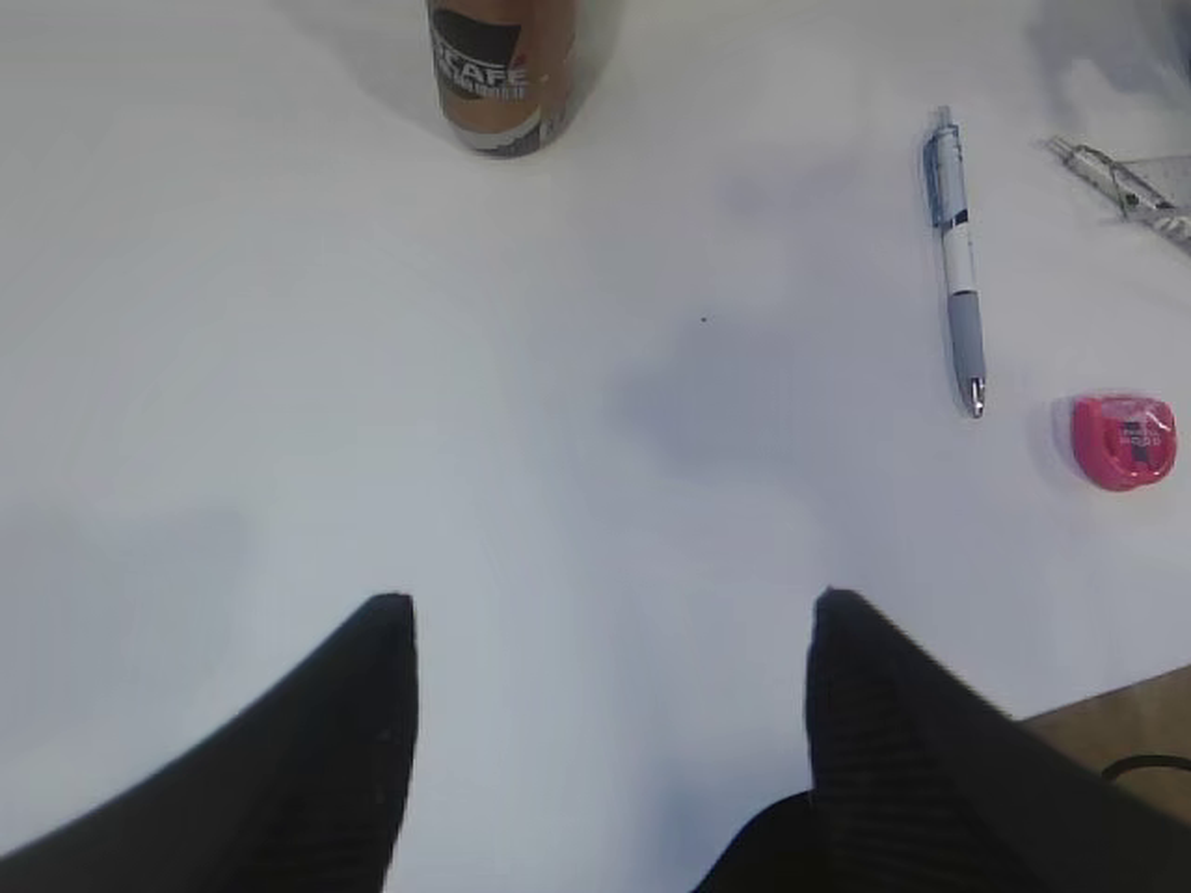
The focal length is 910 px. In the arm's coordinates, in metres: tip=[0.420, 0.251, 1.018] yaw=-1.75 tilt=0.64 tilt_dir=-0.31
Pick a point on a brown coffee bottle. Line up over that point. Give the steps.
Brown coffee bottle: at (503, 51)
Going straight down, the gripper lands at: (543, 659)
Gap right in the picture ≈ -0.021 m
Gap up in the picture ≈ 0.218 m
Picture right, in the arm's axes = (cos(yaw), sin(yaw)) = (cos(-1.75), sin(-1.75)) = (-0.178, -0.984)
Picture up, in the arm's axes = (-sin(yaw), cos(yaw)) = (0.984, -0.178)
Move = gap right × picture right + gap up × picture up = -0.021 × (-0.178, -0.984) + 0.218 × (0.984, -0.178) = (0.218, -0.018) m
New position = tip + move = (0.420, 0.251) + (0.218, -0.018) = (0.638, 0.233) m
Distance to move = √(0.218² + (-0.018)²) = 0.219 m
Lined up before moving (within 0.02 m)? 0.219 ≥ 0.02, so no
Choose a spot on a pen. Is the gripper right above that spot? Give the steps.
Pen: at (944, 153)
Going straight down, the gripper lands at: (543, 659)
Gap right in the picture ≈ 0.178 m
Gap up in the picture ≈ 0.225 m
Picture right, in the arm's axes = (cos(yaw), sin(yaw)) = (cos(-1.75), sin(-1.75)) = (-0.178, -0.984)
Picture up, in the arm's axes = (-sin(yaw), cos(yaw)) = (0.984, -0.178)
Move = gap right × picture right + gap up × picture up = 0.178 × (-0.178, -0.984) + 0.225 × (0.984, -0.178) = (0.190, -0.215) m
New position = tip + move = (0.420, 0.251) + (0.190, -0.215) = (0.610, 0.036) m
Distance to move = √(0.190² + (-0.215)²) = 0.287 m
Lined up (within 0.02 m)? 0.287 ≥ 0.02, so no
